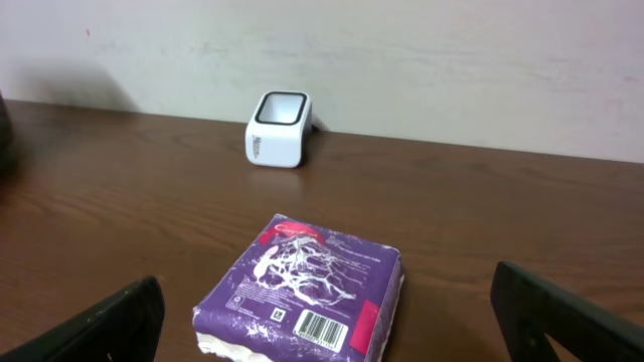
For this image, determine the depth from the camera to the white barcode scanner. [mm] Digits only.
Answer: 466
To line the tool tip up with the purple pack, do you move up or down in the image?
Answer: down
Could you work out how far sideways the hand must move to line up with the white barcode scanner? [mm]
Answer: left 61
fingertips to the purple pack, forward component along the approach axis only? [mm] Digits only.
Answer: 92
